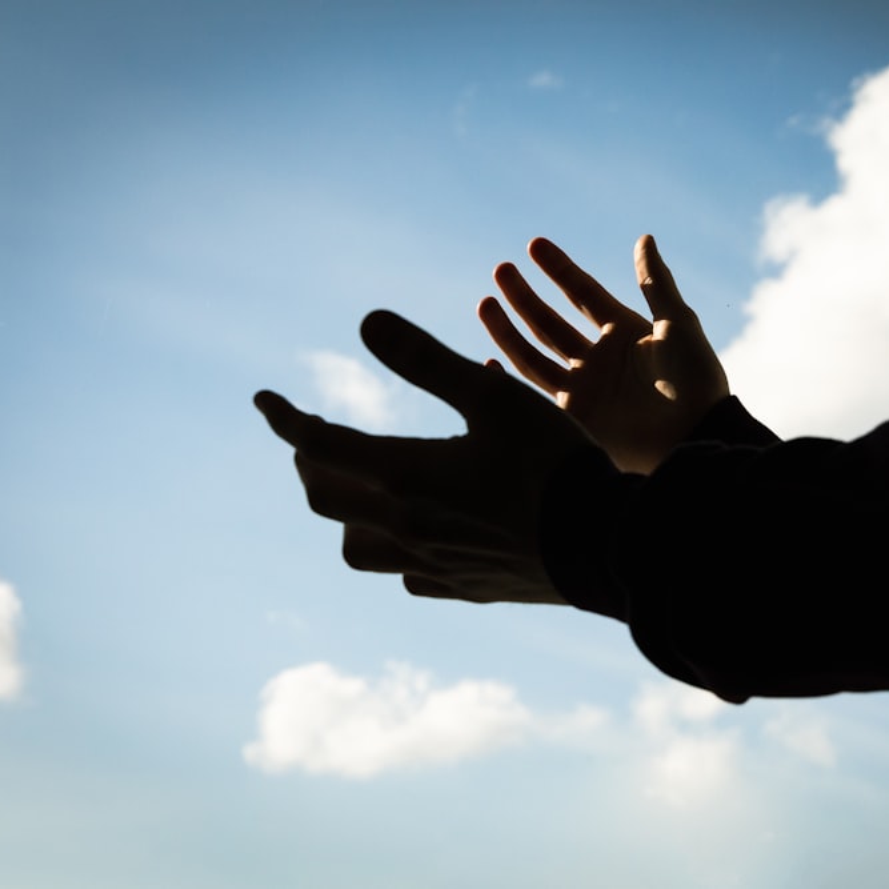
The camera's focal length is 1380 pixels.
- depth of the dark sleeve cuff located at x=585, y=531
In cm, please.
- Looks like 72.0 cm.
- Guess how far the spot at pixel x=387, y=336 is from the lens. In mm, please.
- About 792 mm.
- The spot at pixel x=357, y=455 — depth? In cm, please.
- Maybe 77.8 cm.
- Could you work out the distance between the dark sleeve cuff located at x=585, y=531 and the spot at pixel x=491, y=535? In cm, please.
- approx 6.7 cm
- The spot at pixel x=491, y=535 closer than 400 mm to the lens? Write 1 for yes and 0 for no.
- 0
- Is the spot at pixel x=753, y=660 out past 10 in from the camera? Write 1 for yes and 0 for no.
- 1
